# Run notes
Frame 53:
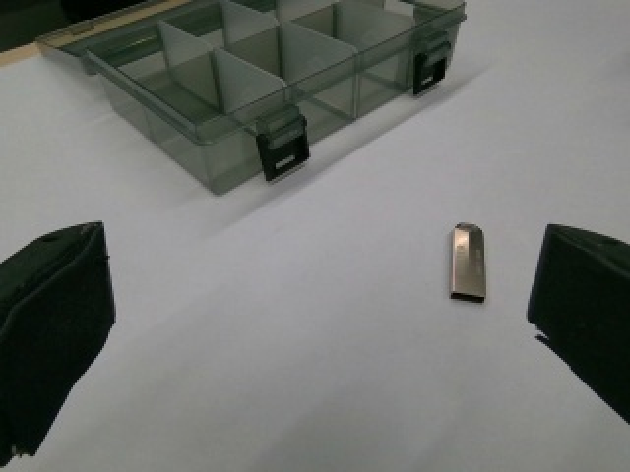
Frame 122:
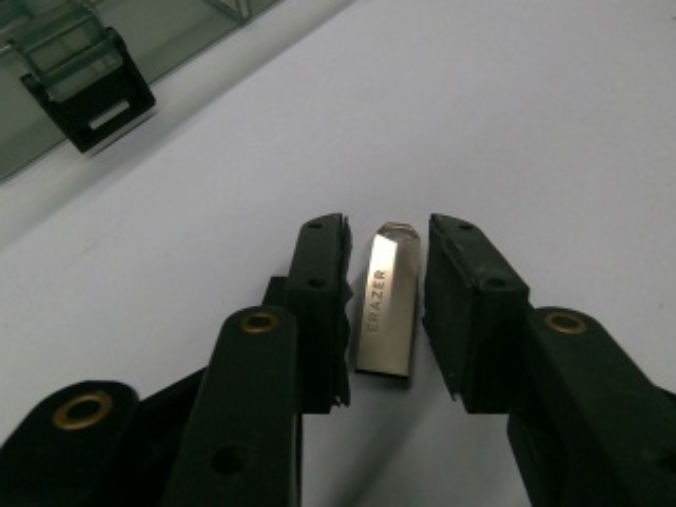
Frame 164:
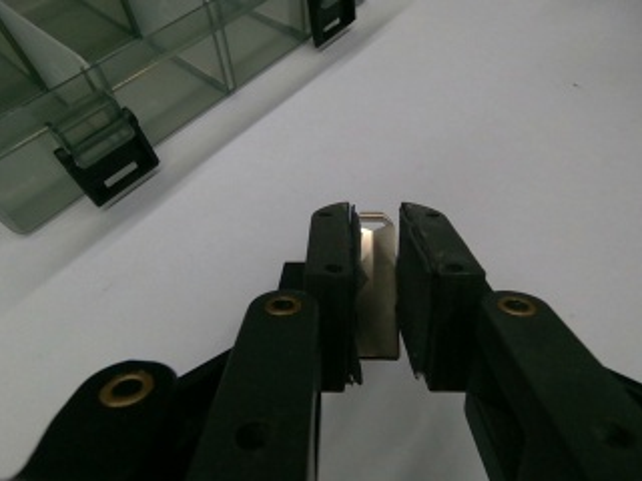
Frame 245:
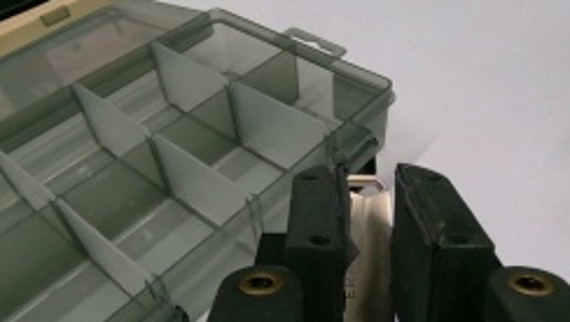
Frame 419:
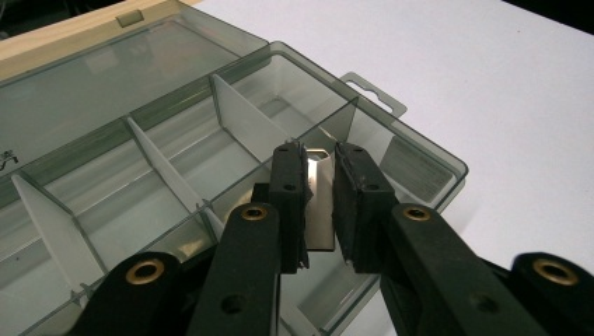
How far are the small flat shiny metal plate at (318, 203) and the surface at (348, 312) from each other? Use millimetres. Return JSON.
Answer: {"estimate_mm": 37}
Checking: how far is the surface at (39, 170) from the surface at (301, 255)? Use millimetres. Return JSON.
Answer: {"estimate_mm": 121}
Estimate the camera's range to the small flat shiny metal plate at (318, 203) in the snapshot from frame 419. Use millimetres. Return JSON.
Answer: {"estimate_mm": 95}
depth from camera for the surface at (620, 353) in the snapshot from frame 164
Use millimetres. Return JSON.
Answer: {"estimate_mm": 122}
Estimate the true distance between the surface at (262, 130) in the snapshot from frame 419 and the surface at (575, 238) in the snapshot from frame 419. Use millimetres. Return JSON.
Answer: {"estimate_mm": 178}
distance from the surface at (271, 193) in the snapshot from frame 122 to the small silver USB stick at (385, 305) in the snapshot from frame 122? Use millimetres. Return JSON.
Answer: {"estimate_mm": 49}
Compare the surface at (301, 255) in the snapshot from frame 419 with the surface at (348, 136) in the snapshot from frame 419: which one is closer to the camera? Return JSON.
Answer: {"estimate": "surface at (301, 255) in the snapshot from frame 419"}
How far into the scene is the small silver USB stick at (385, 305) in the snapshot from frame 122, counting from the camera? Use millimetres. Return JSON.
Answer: {"estimate_mm": 101}
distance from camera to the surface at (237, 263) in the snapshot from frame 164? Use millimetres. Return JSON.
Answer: {"estimate_mm": 144}
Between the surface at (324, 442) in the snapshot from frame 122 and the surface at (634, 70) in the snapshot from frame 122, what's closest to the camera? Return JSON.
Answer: {"estimate": "surface at (324, 442) in the snapshot from frame 122"}
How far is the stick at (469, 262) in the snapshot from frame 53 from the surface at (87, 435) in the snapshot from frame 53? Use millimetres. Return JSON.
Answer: {"estimate_mm": 149}
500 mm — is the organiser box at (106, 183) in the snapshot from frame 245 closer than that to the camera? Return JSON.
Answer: {"estimate": true}
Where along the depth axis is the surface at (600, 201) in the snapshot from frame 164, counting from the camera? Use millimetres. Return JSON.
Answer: {"estimate_mm": 152}
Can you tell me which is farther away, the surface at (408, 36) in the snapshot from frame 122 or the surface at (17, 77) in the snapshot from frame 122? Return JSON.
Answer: {"estimate": "surface at (408, 36) in the snapshot from frame 122"}
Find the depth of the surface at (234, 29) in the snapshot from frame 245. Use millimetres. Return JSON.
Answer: {"estimate_mm": 309}
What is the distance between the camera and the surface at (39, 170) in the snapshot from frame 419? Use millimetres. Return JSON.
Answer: {"estimate_mm": 128}
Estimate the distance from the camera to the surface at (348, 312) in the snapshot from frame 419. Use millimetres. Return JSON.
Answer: {"estimate_mm": 97}
